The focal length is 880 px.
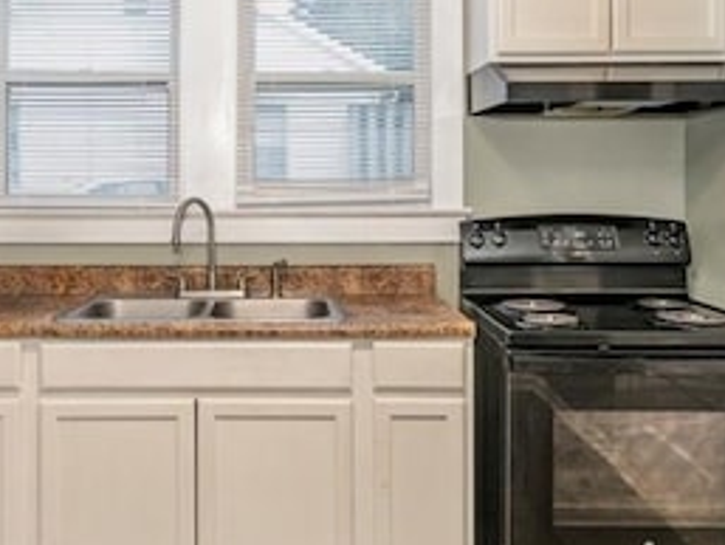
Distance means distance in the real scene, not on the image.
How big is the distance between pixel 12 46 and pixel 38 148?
362 mm

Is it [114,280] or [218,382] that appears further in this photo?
[114,280]

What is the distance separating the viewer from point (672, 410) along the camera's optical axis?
2.45 meters

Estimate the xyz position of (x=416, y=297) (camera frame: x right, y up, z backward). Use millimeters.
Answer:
(171, -76, -3047)

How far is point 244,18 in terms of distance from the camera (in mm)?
2945

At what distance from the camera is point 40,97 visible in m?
2.93

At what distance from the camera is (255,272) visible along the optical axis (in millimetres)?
3013

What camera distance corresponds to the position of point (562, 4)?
2.62 m

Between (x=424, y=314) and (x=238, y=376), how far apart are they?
1.92ft

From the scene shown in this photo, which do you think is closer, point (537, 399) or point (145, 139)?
point (537, 399)

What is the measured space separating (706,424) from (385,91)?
1.42 meters

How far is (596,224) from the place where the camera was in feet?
10.0

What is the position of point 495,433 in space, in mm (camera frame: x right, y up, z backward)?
(358, -437, -2571)

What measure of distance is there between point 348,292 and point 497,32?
0.99m

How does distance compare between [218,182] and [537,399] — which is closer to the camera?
[537,399]

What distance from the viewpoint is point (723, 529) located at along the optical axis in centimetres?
248

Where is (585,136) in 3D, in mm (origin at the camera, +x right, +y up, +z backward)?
(750, 472, -3066)

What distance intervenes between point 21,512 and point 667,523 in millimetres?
1717

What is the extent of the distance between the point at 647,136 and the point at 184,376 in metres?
1.76

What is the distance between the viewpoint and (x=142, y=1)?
2919 millimetres

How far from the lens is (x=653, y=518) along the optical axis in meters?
2.47
